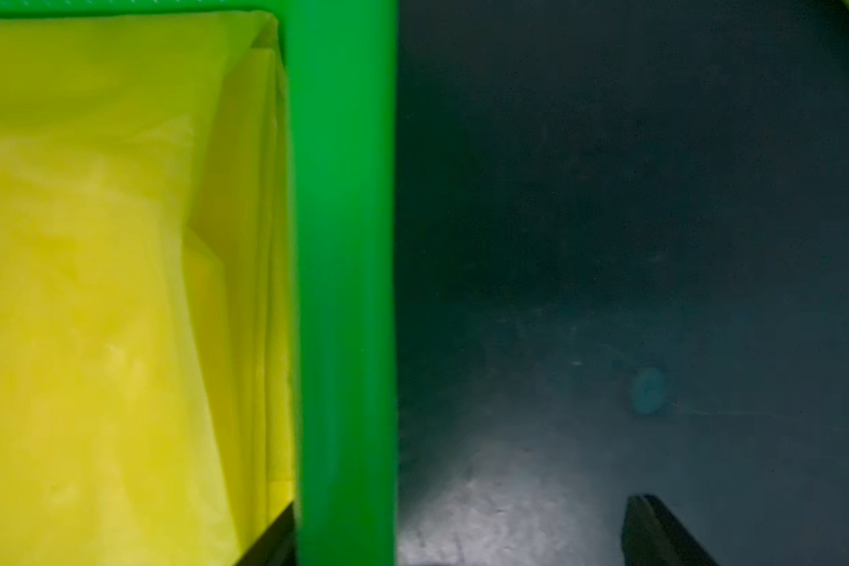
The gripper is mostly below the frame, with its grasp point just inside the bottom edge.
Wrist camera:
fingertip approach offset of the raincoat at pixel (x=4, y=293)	0.053 meters
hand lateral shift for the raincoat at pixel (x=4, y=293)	left: 0.133 meters
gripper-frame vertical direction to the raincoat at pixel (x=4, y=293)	up
